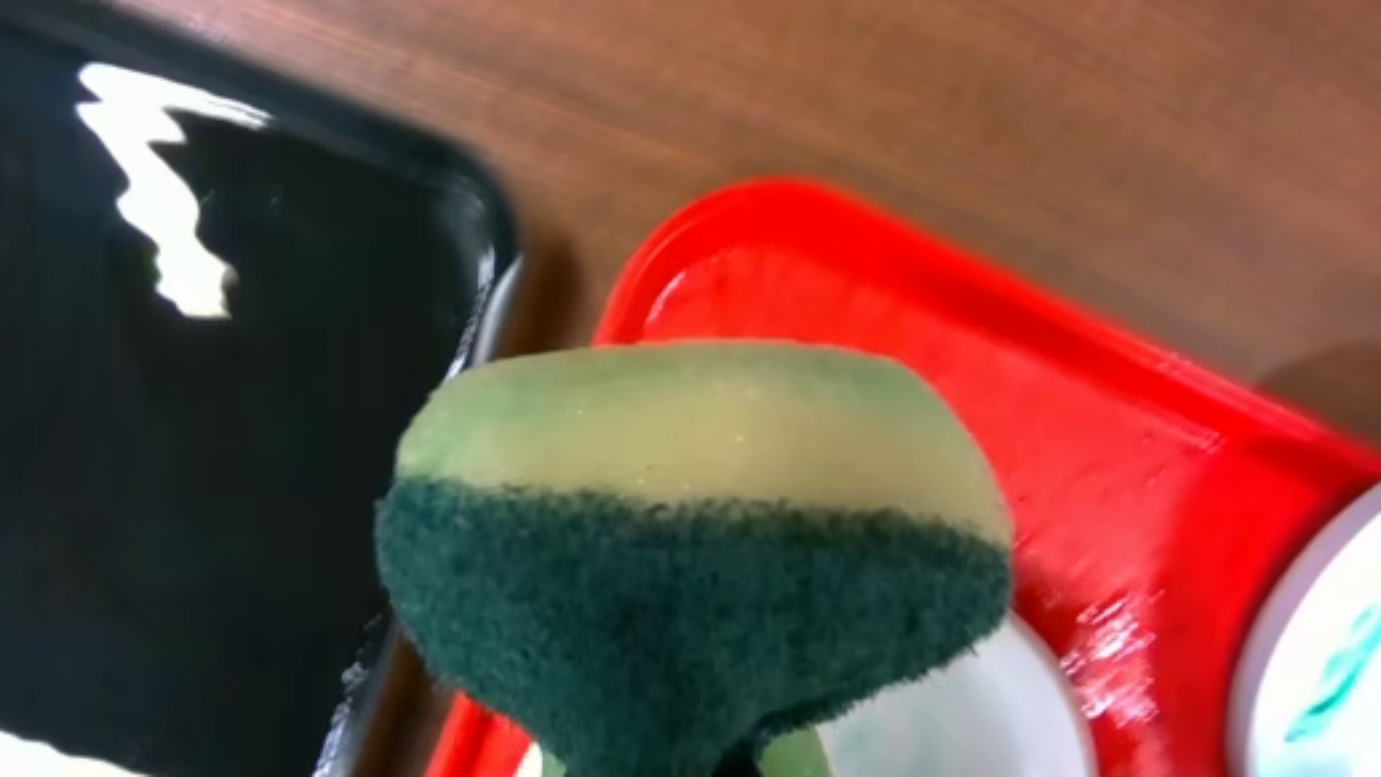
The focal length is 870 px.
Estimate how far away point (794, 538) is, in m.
0.07
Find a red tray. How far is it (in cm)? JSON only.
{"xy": [1176, 479], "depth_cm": 27.8}
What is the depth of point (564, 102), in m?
0.23
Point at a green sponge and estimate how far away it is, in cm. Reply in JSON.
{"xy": [695, 532], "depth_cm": 6.9}
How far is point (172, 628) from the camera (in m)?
0.23
